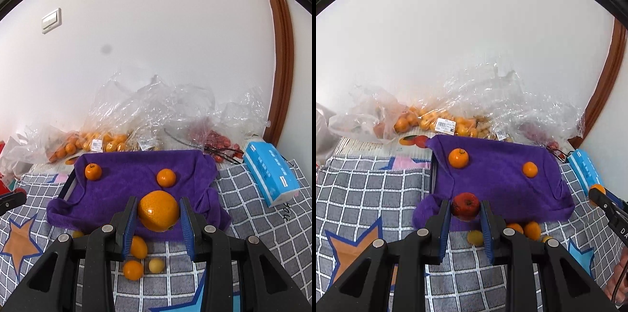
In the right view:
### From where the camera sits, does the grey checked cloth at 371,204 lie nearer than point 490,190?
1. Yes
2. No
1

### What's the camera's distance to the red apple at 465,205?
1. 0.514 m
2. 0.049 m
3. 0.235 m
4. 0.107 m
4

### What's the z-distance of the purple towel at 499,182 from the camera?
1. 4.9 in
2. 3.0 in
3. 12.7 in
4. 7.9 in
3

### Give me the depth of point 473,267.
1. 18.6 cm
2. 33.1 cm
1

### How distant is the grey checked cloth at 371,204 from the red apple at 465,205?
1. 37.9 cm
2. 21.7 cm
2

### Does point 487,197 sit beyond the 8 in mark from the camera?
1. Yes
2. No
1

